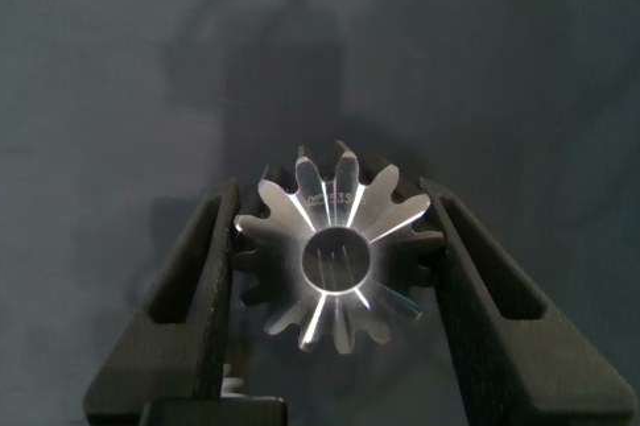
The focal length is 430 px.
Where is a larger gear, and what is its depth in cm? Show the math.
Position in the image: (335, 255)
Edge pixels: (252, 215), (414, 286)
Size in the image = sqrt((414 - 252)**2 + (286 - 215)**2) = 177 px
Physical size ~ 4.1 cm
Distance = focal length * physical size / size in the image = 430 * 4.1 / 177 = 10.0 cm
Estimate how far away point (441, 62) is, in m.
0.153
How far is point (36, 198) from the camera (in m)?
0.162
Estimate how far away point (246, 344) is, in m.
0.190
